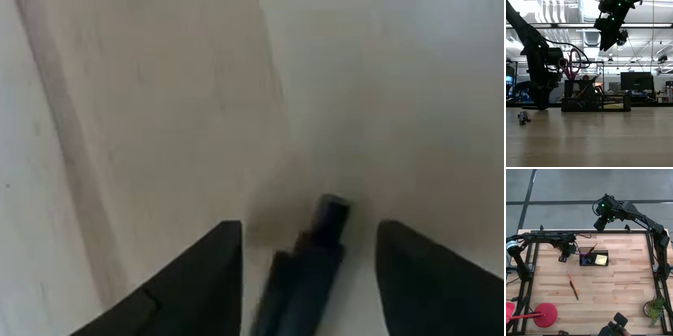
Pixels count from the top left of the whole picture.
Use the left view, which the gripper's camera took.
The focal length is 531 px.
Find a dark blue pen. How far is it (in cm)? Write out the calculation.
Pixel: (292, 302)
Endpoints: (257, 308), (316, 329)
Apparent size = √((316 - 257)² + (329 - 308)²) = 63 px
Actual size ≈ 1.2 cm
Depth = focal length × actual size / apparent size = 531 × 1.2 / 63 = 10.1 cm
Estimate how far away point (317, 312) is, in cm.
10.2
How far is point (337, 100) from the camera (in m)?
0.095
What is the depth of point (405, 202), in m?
0.097
